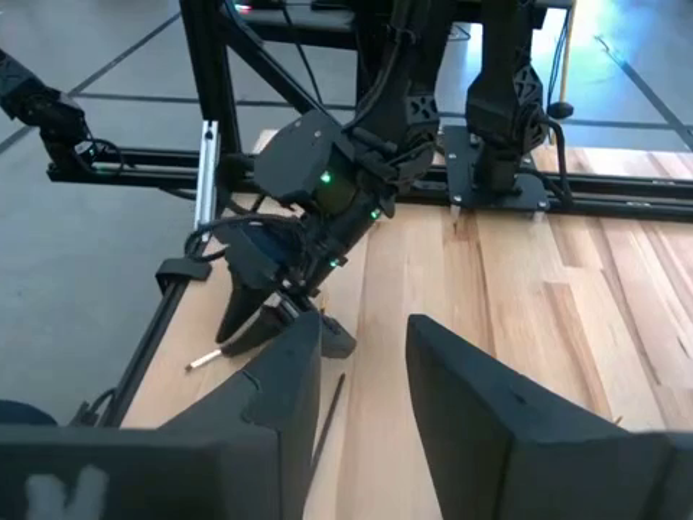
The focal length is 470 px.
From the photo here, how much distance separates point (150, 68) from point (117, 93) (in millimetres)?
403

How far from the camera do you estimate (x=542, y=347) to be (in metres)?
0.47

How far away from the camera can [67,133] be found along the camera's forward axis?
623mm

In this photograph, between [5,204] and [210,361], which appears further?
[5,204]

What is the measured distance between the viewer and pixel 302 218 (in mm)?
419

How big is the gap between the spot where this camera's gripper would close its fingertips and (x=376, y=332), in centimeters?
37.4

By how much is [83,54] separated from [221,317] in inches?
144.54

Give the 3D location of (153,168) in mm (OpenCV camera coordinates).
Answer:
(-292, -139, 695)

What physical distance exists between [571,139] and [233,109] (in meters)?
2.37

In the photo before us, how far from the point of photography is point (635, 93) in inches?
115.03

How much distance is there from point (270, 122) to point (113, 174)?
2.00 m

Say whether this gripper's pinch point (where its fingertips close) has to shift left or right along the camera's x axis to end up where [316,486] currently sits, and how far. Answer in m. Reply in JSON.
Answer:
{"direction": "left", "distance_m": 0.029}

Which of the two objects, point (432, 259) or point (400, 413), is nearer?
point (400, 413)

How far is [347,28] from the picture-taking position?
1.02 metres

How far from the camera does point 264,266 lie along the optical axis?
389mm

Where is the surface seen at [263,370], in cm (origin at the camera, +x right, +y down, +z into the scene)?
(-1.3, 1.8, 7.4)

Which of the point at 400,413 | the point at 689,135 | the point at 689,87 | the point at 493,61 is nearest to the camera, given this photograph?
the point at 400,413

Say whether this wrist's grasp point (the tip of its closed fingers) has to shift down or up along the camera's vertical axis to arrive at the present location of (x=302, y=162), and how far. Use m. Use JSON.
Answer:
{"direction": "up", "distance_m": 0.095}

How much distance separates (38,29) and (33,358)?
3.57 metres

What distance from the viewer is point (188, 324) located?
1.581ft

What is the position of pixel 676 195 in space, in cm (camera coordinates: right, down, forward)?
(44.5, -8.7, 64.7)

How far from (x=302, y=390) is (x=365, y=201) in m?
0.34

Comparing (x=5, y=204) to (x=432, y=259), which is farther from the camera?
(x=5, y=204)

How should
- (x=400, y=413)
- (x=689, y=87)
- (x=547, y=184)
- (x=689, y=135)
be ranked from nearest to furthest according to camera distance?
1. (x=400, y=413)
2. (x=547, y=184)
3. (x=689, y=135)
4. (x=689, y=87)

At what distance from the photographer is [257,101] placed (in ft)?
8.97

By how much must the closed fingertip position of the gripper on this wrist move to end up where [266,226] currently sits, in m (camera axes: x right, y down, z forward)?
(-0.076, -0.049, 0.300)

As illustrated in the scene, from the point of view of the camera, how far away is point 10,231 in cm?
183.7
